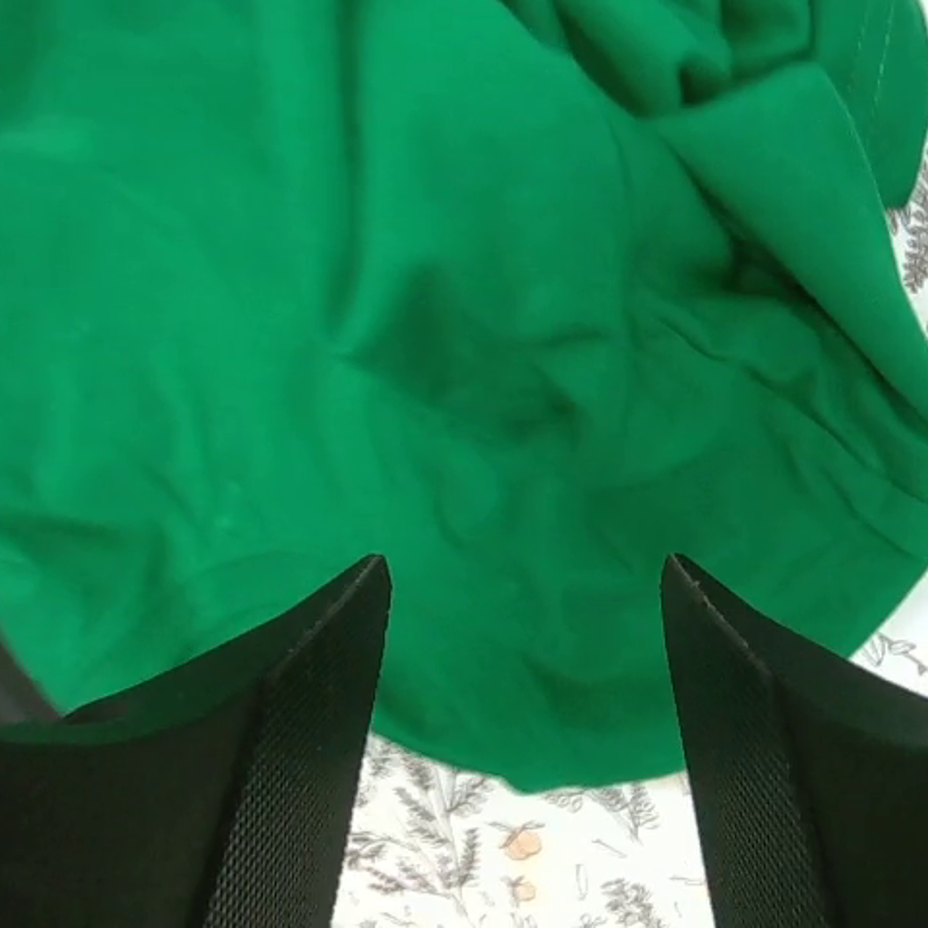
### Which direction, left or right, aligns the end effector with the green fabric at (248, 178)?
Left.

### find the forward offset of the green fabric from the fingertips along the approach axis
14.5 cm.

